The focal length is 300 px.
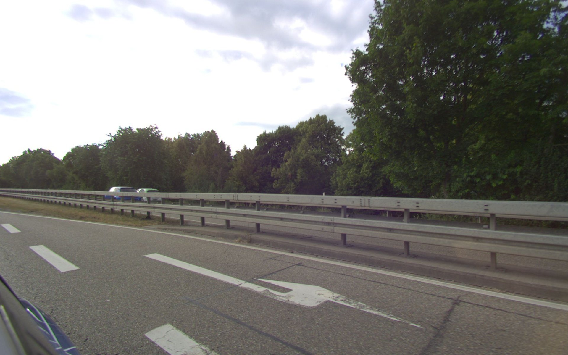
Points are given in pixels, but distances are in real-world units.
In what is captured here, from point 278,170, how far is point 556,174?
112ft

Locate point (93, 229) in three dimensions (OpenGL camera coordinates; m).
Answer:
(-6.30, -1.74, -9.97)

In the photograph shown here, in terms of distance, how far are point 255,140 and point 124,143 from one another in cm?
1880

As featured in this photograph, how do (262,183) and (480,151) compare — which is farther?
(262,183)

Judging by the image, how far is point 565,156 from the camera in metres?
12.4

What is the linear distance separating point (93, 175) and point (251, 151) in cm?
2830

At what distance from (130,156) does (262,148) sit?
60.3 ft

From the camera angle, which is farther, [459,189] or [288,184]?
[288,184]

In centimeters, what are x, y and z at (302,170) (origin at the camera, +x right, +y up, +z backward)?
(272, 64, -3519)

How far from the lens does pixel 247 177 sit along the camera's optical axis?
139ft

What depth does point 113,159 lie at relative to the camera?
135ft

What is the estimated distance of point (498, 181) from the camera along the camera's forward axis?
13.2m

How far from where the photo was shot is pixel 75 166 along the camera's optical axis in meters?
53.0

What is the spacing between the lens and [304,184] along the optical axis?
118ft

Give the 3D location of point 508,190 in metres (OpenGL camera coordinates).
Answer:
(10.95, -0.65, -14.16)

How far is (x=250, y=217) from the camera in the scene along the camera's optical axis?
7.77 meters

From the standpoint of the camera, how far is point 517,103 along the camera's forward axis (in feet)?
46.1

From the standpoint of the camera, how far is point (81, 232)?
30.7 ft

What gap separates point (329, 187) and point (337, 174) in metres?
6.97

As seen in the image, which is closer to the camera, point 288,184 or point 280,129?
point 288,184

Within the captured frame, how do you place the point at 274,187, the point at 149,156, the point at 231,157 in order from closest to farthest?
the point at 274,187 → the point at 149,156 → the point at 231,157

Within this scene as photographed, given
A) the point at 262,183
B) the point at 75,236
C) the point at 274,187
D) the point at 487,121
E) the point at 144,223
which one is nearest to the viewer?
the point at 75,236

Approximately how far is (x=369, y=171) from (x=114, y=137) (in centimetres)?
3361
